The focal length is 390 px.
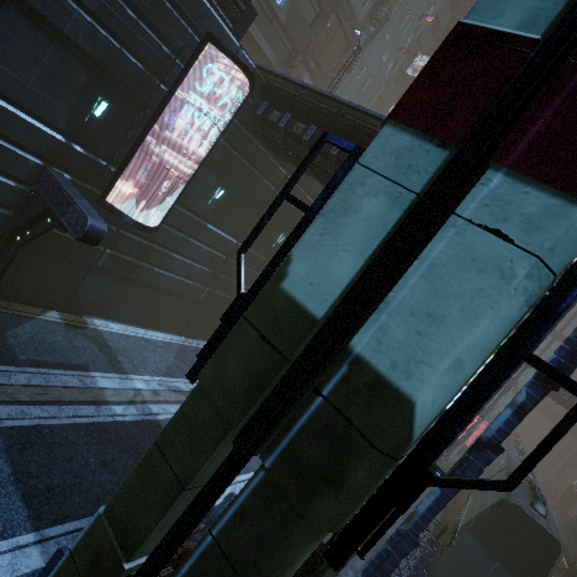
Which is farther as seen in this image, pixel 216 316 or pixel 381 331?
pixel 216 316

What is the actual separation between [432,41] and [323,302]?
50756 mm

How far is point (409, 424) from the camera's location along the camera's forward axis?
334cm

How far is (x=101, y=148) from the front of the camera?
1285 centimetres

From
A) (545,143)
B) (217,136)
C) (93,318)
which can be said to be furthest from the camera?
(93,318)

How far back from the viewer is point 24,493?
8.05 m

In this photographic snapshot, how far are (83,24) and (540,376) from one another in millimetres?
14521

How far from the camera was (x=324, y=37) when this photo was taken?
33910mm

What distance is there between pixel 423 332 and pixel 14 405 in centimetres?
1079

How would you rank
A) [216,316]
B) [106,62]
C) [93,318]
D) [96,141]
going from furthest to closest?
[216,316] → [93,318] → [96,141] → [106,62]

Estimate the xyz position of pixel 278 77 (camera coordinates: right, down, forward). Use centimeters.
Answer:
(-42, -783, 1472)

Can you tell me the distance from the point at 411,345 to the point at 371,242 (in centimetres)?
105

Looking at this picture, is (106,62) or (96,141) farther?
(96,141)

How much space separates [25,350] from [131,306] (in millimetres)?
5876

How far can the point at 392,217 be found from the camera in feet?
12.4

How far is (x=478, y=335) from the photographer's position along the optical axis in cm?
323

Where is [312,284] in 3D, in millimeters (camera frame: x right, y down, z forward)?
(235, -42, 3994)

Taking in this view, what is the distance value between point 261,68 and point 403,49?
29.8 meters

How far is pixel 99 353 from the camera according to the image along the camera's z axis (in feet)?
47.2

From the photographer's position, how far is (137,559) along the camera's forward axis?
4.38 m

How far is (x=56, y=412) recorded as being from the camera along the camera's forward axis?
10545 mm

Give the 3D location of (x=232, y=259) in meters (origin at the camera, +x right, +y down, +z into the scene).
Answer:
(-2.93, -1.49, 20.27)

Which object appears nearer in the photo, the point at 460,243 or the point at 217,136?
the point at 460,243
